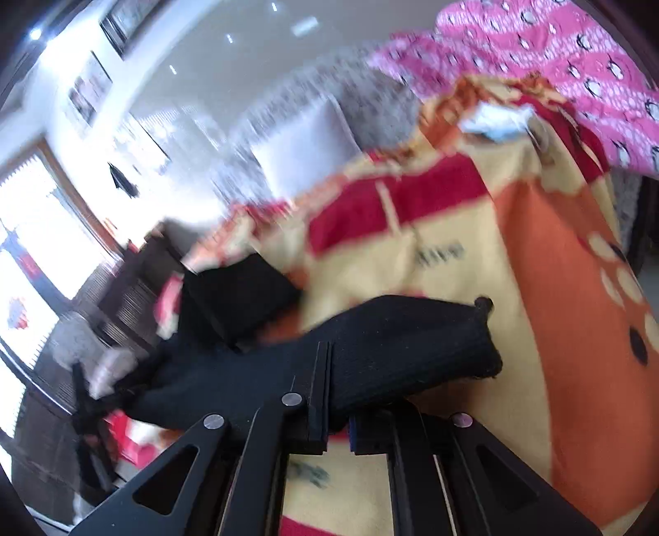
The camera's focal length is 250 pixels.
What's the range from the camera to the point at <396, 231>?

0.303 meters

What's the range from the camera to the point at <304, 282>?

0.339 meters

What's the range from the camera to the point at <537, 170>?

0.198 meters

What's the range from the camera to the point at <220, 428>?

0.063 meters

